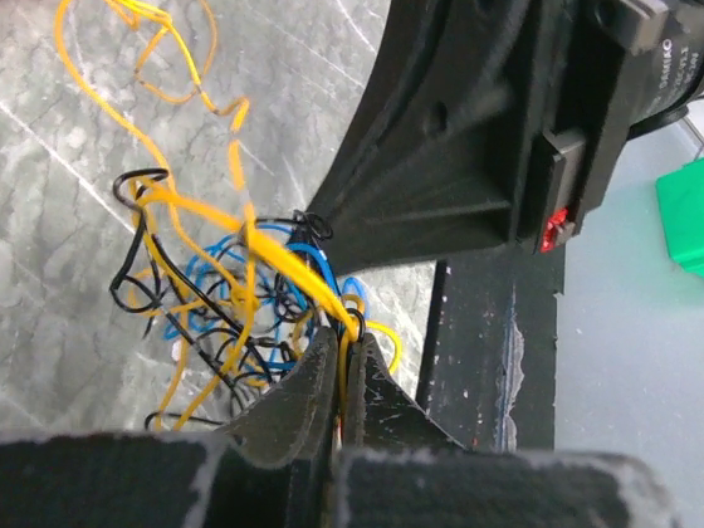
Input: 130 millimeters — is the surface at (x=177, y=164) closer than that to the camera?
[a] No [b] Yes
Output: a
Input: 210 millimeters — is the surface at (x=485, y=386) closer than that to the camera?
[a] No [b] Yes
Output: a
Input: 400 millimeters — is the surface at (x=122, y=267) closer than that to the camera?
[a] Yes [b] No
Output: a
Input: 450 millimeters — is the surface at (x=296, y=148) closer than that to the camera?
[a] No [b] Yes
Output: b
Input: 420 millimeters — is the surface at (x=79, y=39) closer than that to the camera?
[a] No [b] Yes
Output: b
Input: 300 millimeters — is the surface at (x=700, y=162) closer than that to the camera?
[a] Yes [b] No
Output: b
